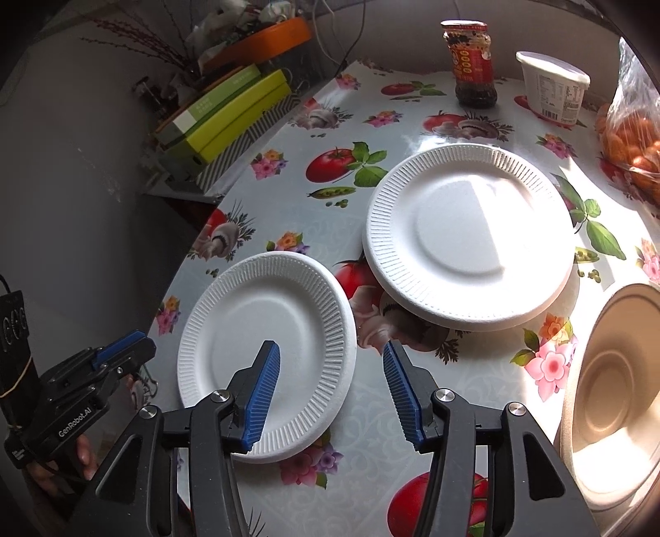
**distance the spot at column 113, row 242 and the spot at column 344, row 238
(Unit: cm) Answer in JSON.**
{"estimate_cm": 101.0}

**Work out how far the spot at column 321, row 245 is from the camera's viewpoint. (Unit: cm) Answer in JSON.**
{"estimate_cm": 23.1}

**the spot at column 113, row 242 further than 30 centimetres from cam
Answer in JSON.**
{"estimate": true}

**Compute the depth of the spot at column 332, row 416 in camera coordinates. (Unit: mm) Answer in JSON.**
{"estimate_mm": 139}

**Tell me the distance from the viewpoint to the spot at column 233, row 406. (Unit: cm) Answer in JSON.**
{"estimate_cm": 7.4}

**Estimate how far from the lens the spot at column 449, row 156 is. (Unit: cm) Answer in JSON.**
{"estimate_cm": 19.9}

